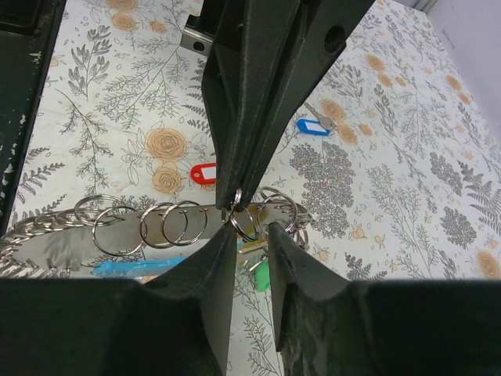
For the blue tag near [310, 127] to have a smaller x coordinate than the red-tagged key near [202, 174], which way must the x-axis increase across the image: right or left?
left
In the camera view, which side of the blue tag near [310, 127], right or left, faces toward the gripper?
left
